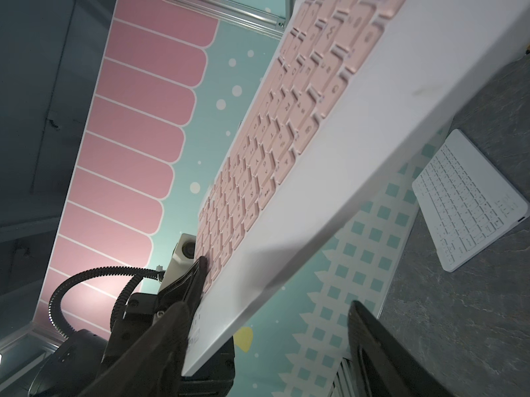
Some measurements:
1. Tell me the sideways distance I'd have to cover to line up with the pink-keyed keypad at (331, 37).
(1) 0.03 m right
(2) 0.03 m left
1
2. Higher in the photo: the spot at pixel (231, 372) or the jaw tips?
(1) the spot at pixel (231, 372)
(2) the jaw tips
2
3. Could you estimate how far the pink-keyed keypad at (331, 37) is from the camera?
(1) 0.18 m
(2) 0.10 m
2
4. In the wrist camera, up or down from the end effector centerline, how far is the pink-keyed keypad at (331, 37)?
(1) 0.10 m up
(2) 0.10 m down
1
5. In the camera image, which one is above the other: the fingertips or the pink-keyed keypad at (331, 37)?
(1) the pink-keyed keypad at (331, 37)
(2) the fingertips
1
